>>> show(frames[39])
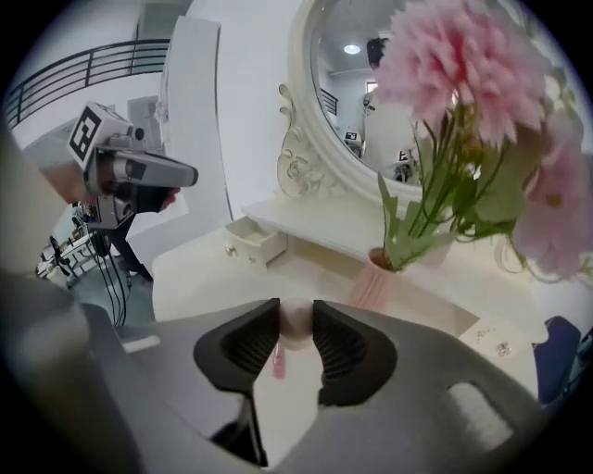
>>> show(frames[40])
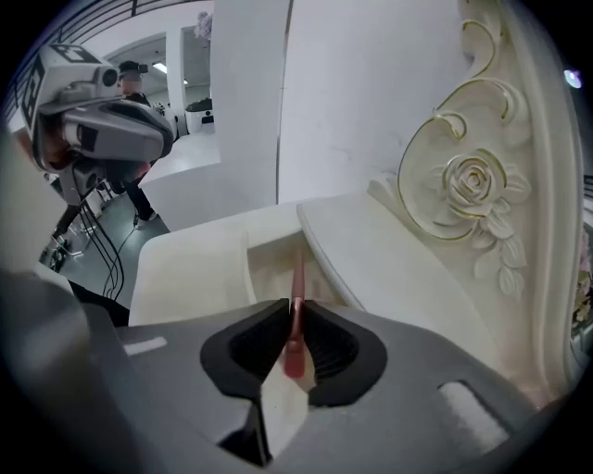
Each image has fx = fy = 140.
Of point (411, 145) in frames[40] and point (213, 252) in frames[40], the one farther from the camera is point (213, 252) in frames[40].
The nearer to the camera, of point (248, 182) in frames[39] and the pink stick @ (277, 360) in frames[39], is the pink stick @ (277, 360) in frames[39].
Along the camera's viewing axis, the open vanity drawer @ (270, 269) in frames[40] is 18 cm out.
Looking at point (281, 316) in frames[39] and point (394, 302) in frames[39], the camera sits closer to point (281, 316) in frames[39].
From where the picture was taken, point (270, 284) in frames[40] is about 18 cm away.
